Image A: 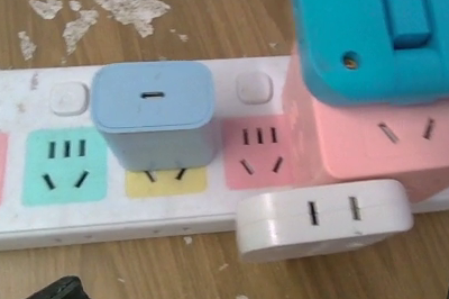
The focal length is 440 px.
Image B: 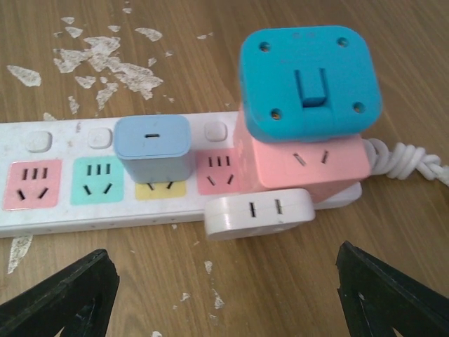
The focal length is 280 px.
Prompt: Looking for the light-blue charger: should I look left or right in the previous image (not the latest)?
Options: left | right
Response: right

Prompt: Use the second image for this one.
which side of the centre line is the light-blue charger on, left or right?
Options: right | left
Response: right

